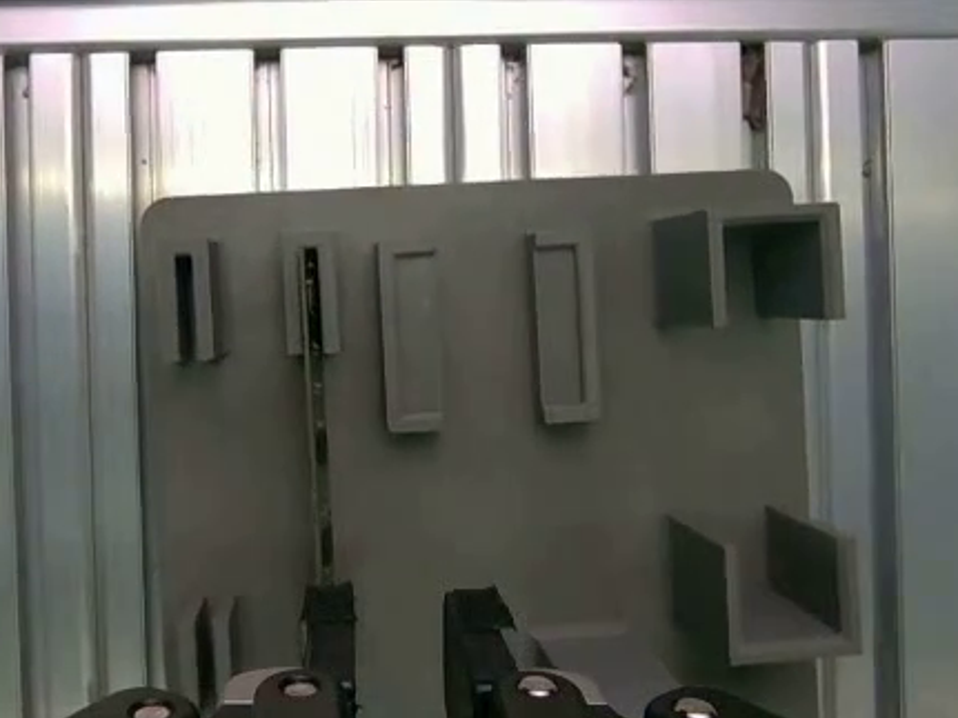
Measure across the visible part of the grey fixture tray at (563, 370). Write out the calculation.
Actual size ≈ 20.8 cm
Opposite edges: (149, 510), (806, 479)
Size in the image = √((806 - 149)² + (510 - 479)²) = 658 px
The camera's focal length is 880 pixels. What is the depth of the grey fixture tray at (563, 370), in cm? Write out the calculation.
Distance = focal length · actual size / size in the image = 880 · 20.8 / 658 = 27.8 cm
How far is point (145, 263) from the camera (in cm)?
27.1
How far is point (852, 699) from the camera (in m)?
0.285
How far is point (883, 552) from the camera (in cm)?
28.7
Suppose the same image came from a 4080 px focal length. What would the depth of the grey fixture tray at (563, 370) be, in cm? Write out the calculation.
Distance = focal length · actual size / size in the image = 4080 · 20.8 / 658 = 129.0 cm
